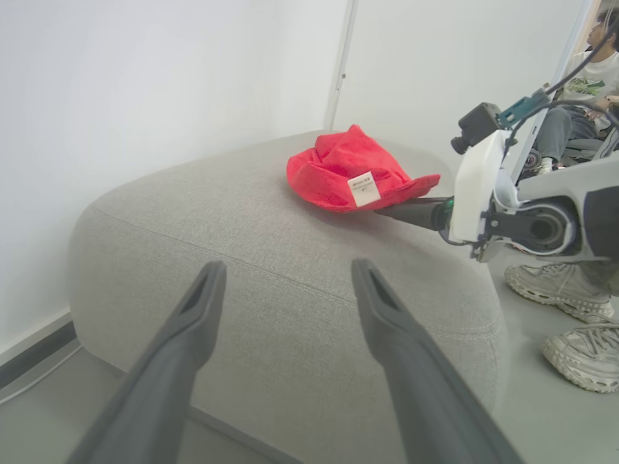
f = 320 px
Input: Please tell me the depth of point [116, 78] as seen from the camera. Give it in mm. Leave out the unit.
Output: 538
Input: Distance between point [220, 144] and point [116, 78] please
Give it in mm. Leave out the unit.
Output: 392
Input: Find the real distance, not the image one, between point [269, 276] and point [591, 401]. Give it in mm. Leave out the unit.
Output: 784
